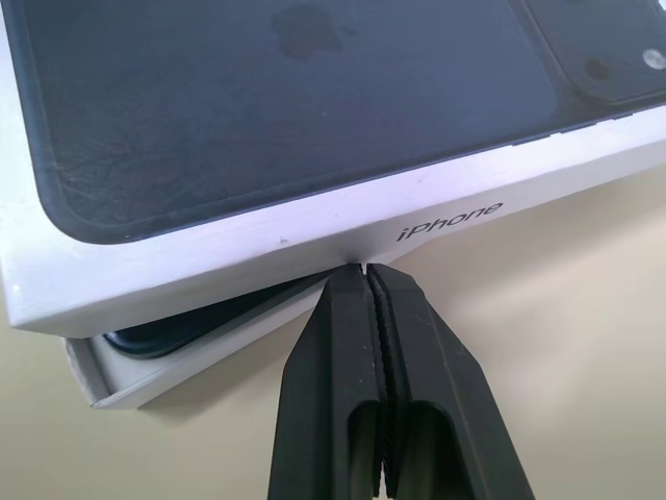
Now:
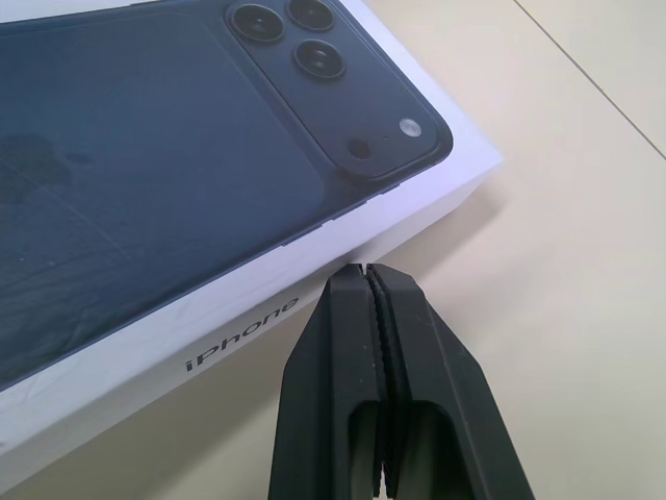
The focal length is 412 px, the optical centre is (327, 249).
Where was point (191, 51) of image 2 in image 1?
out of view
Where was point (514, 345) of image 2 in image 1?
out of view
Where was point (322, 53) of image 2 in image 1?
out of view
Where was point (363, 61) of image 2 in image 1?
out of view
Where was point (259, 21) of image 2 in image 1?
out of view
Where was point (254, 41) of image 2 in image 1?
out of view
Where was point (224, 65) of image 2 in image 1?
out of view
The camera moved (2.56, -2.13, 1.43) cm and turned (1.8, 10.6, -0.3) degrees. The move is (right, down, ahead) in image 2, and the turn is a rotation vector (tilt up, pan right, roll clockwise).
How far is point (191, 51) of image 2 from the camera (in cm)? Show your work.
In image 1: out of view, so can't triangulate
Depth: about 10.6 cm
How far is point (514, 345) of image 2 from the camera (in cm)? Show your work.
In image 1: out of view, so can't triangulate
Depth: about 11.9 cm
